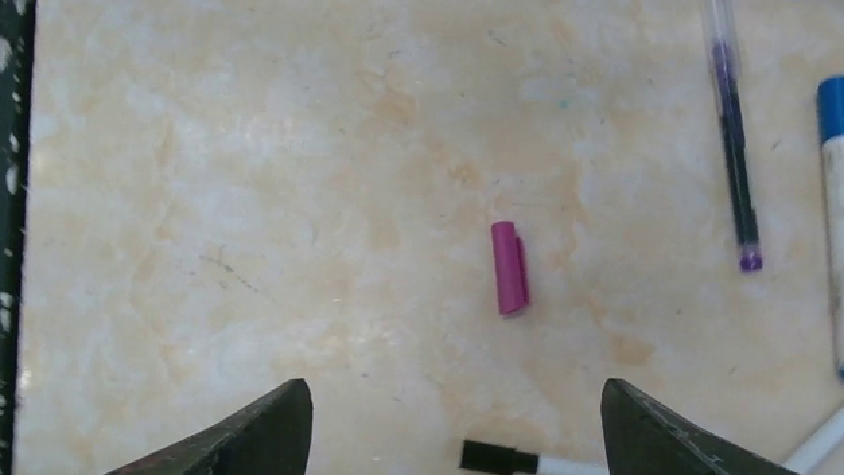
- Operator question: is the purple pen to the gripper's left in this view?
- No.
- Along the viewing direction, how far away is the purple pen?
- Roughly 28.9 cm.
